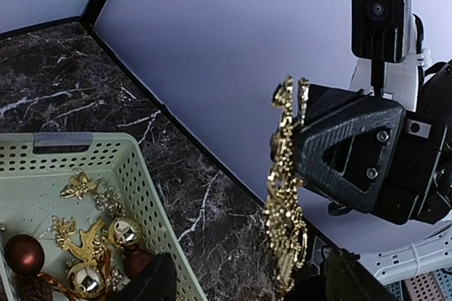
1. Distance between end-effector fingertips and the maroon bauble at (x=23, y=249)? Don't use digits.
Twenty-eight centimetres.
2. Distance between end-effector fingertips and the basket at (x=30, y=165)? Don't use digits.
Thirty-four centimetres.
